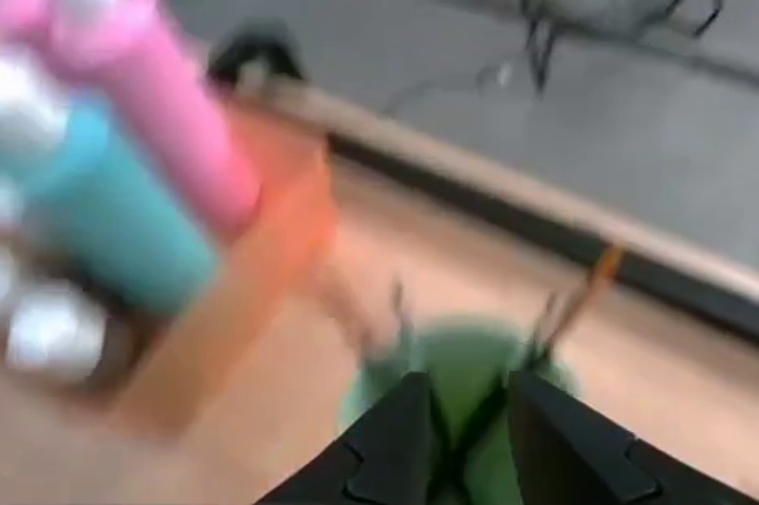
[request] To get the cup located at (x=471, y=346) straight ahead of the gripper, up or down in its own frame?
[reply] down
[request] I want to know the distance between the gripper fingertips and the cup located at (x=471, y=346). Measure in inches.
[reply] 3.3 inches
